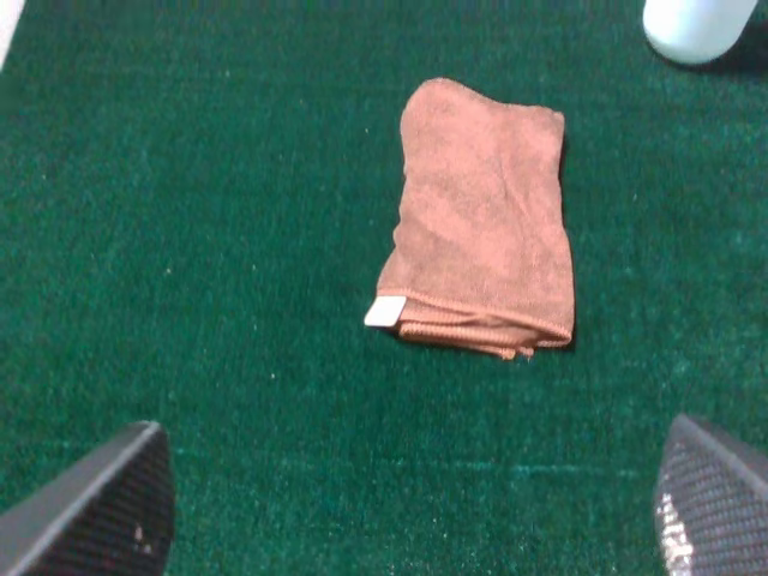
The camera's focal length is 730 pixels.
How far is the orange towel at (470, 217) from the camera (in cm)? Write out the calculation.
True span ~ 10.3 cm
Edges: (400, 207), (564, 231)
Span in the image = sqrt((564 - 400)**2 + (231 - 207)**2) = 166 px
Distance = focal length * true span / span in the image = 730 * 10.3 / 166 = 45.3 cm
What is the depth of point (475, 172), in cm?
46.5
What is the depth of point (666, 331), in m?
0.425
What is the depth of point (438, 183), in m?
0.463
